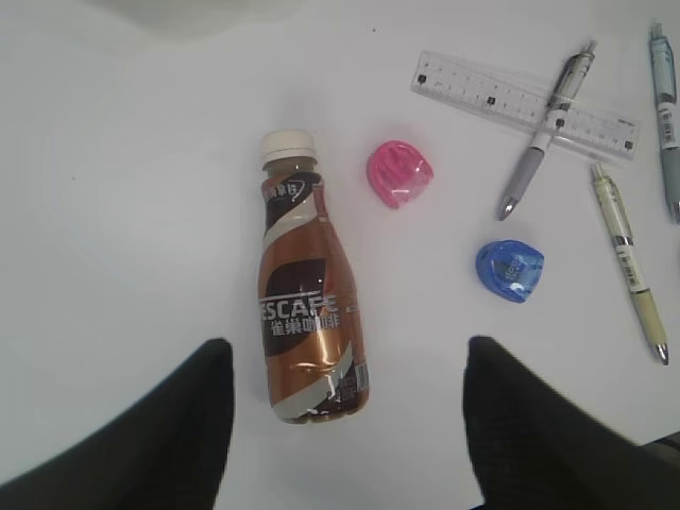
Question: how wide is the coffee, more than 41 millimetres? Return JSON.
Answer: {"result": true}

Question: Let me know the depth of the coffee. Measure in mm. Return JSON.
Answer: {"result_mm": 279}

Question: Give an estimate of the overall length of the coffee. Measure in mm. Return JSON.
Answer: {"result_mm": 164}

